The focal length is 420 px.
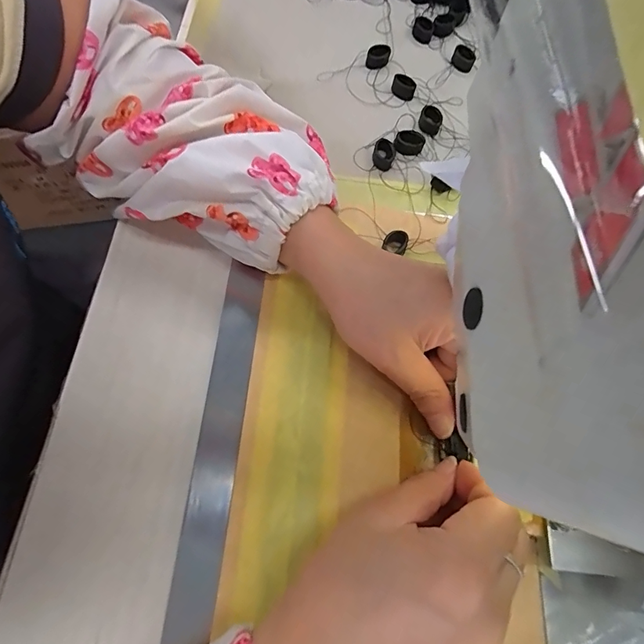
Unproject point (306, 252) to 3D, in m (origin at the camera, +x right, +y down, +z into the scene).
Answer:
(-0.008, -0.036, 0.217)

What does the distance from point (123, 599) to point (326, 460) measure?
0.112 m

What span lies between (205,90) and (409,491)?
220 mm

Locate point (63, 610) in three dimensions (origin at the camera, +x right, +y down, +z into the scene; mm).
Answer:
(-117, 130, 191)

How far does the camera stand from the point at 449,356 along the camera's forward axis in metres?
0.218

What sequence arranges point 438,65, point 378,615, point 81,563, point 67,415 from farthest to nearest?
point 438,65 > point 67,415 > point 81,563 > point 378,615

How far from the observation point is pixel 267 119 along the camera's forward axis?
0.223m

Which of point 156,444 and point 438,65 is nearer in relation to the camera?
point 156,444

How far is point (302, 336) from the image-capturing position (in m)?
0.244

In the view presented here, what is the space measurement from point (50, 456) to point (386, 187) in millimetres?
254

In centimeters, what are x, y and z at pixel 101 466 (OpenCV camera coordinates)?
(-11.3, 7.4, 21.6)

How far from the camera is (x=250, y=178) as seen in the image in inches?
8.07

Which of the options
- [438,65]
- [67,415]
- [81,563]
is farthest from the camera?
[438,65]

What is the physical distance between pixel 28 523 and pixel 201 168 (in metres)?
0.190

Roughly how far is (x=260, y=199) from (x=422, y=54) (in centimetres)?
23.8

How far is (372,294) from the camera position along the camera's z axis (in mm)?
203

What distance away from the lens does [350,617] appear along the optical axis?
0.146 meters

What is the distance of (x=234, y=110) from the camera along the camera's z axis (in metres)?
0.216

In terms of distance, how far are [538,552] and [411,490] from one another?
77 mm

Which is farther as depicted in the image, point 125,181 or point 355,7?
point 355,7

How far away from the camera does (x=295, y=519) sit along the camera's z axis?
20.8 cm

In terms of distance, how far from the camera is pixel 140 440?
0.224 metres

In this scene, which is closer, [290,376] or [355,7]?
[290,376]
